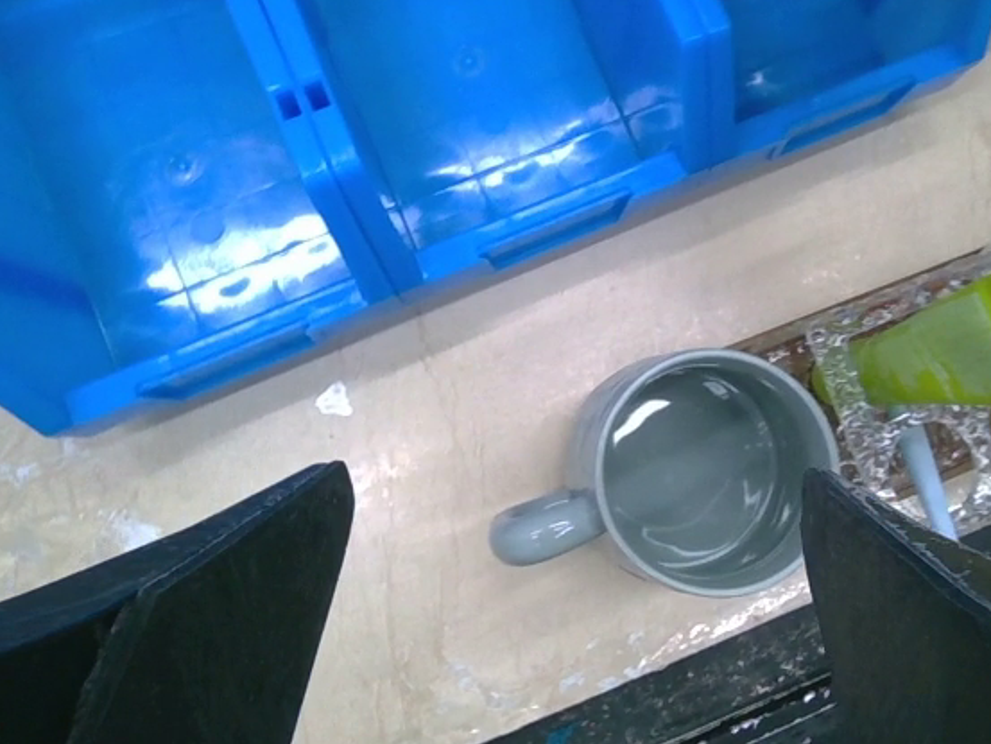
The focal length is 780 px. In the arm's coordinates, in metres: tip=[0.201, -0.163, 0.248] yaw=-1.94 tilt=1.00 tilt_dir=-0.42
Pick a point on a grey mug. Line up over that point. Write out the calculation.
Grey mug: pixel (712, 474)
Going straight down, the gripper lands at: (550, 479)
Error right in the picture ≈ 0.074 m
Error up in the picture ≈ 0.003 m
Picture right, in the arm's axes = (cos(yaw), sin(yaw)) = (cos(-1.94), sin(-1.94)) = (-0.361, -0.933)
Picture up, in the arm's axes = (-sin(yaw), cos(yaw)) = (0.933, -0.361)
Move = error right * picture right + error up * picture up = 0.074 * (-0.361, -0.933) + 0.003 * (0.933, -0.361) = (-0.024, -0.070) m
Goal = tip + move = (0.201, -0.163) + (-0.024, -0.070) = (0.177, -0.233) m
Distance to move = sqrt((-0.024)^2 + (-0.070)^2) = 0.074 m
Already lined up (within 0.02 m)? 0.074 >= 0.02, so no
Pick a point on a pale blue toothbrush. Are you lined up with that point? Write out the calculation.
Pale blue toothbrush: pixel (922, 467)
Going straight down, the gripper lands at: (550, 479)
Error right in the picture ≈ 0.137 m
Error up in the picture ≈ 0.006 m
Picture right, in the arm's axes = (cos(yaw), sin(yaw)) = (cos(-1.94), sin(-1.94)) = (-0.361, -0.933)
Picture up, in the arm's axes = (-sin(yaw), cos(yaw)) = (0.933, -0.361)
Move = error right * picture right + error up * picture up = 0.137 * (-0.361, -0.933) + 0.006 * (0.933, -0.361) = (-0.044, -0.130) m
Goal = tip + move = (0.201, -0.163) + (-0.044, -0.130) = (0.157, -0.293) m
Distance to move = sqrt((-0.044)^2 + (-0.130)^2) = 0.137 m
Lined up (within 0.02 m)? 0.137 >= 0.02, so no
